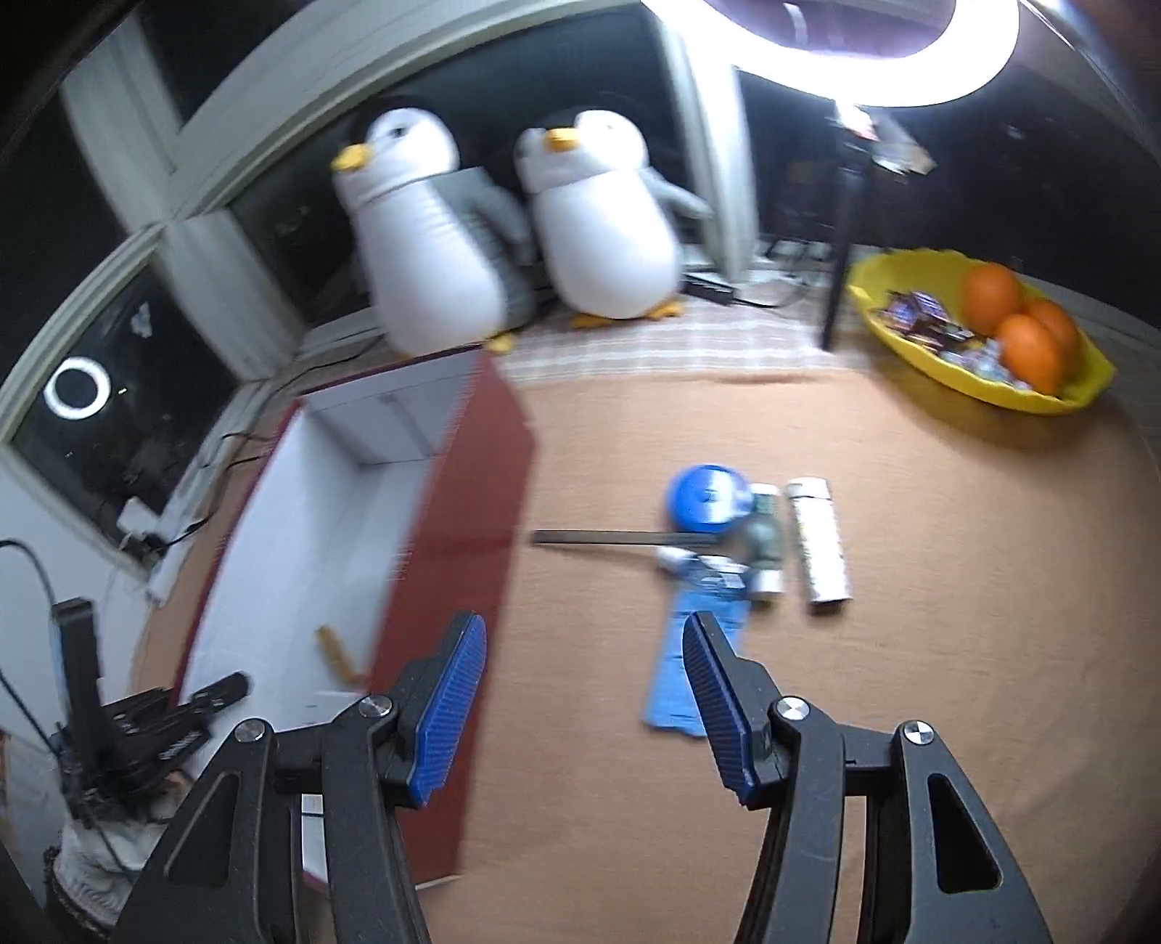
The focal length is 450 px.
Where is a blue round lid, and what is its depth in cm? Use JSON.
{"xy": [708, 500], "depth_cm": 26.3}
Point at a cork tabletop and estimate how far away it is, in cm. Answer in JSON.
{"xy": [908, 465], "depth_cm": 24.8}
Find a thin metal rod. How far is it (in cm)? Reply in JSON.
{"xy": [617, 538], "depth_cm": 27.7}
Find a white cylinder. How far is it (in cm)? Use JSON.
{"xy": [818, 549], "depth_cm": 23.1}
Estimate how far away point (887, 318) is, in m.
0.278
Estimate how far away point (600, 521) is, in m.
0.292
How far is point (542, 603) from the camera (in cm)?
27.0
